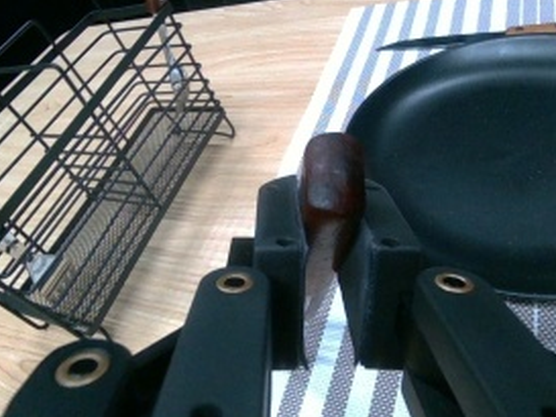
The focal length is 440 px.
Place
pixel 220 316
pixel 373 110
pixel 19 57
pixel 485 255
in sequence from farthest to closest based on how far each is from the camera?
pixel 19 57
pixel 373 110
pixel 485 255
pixel 220 316

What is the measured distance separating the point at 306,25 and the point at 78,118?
1.038ft

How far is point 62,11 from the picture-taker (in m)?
1.408

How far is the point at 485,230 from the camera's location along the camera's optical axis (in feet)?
0.821

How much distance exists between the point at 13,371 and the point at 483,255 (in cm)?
31.2

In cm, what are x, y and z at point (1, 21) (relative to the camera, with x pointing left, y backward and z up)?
(78.8, -122.6, 53.3)

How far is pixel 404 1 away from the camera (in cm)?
44.8

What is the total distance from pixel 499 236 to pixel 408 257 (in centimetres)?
19.6

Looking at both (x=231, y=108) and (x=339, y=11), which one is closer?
(x=231, y=108)

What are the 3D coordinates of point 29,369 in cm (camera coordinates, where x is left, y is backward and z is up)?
(16.9, -30.1, -10.9)

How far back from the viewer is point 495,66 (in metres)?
0.318

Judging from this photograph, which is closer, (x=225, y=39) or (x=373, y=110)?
(x=373, y=110)

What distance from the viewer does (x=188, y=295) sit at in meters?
0.298

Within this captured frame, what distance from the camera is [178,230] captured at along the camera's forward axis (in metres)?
0.340

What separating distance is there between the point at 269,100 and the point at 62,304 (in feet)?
0.810

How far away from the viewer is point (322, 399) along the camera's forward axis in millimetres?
230

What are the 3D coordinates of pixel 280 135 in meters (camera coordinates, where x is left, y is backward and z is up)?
(-0.002, -0.375, 0.062)

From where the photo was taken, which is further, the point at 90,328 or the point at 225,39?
the point at 225,39

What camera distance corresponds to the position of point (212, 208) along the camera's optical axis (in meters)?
0.344

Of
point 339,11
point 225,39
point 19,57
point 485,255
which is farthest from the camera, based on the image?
point 19,57

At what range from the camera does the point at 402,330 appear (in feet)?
0.265

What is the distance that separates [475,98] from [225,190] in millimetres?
198

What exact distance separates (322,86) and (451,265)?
22.5 centimetres
